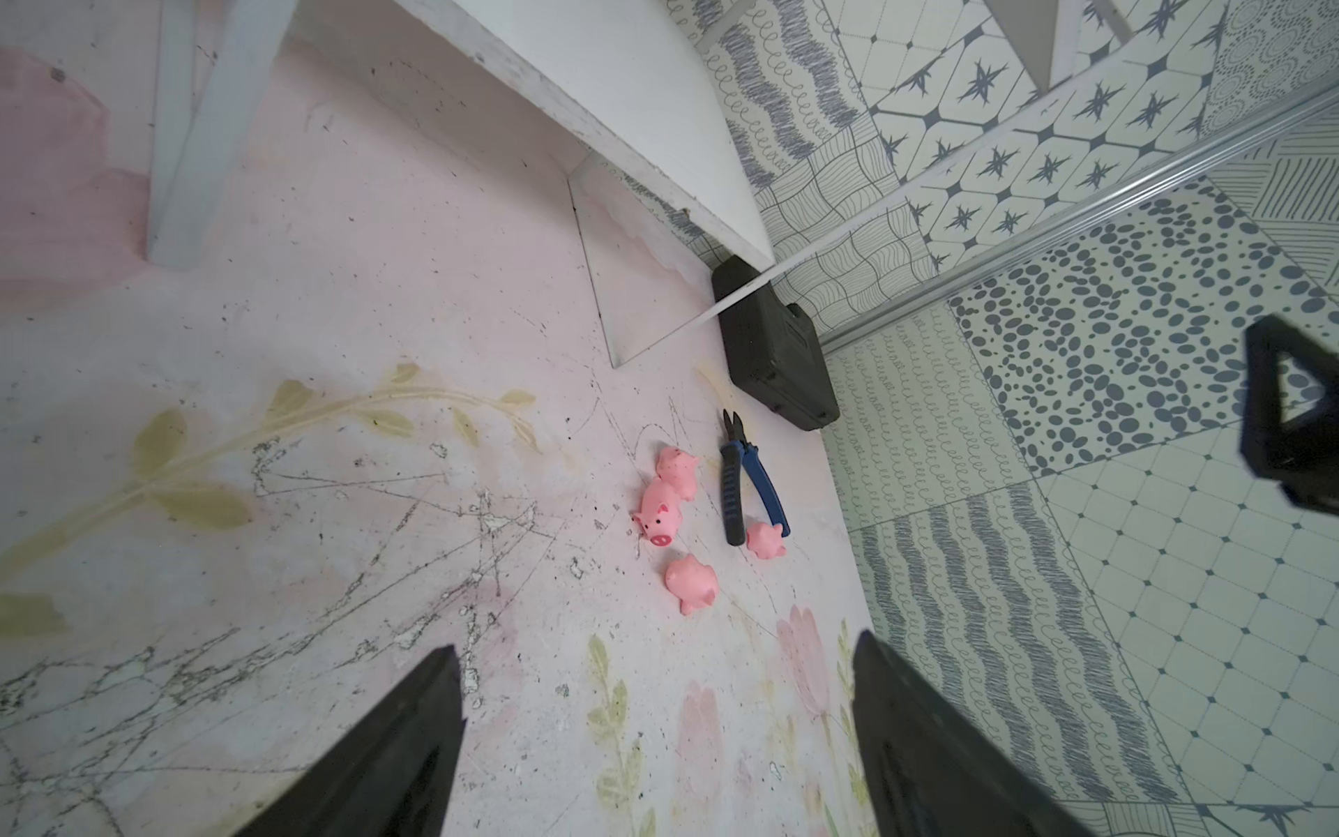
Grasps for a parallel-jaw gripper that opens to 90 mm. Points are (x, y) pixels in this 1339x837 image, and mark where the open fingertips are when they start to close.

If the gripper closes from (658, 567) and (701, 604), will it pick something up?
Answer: Yes

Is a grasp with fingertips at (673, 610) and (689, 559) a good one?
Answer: Yes

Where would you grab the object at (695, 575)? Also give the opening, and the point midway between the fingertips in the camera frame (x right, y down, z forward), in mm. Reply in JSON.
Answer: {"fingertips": [[681, 545], [683, 628]], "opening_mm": 60, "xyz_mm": [18, 132, 373]}

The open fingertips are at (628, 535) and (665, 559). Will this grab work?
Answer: No

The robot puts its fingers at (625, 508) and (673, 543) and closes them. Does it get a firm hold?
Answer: Yes

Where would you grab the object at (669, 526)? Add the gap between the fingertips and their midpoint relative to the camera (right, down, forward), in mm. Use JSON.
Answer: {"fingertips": [[651, 469], [655, 565]], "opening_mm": 75, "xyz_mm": [-6, 80, 376]}

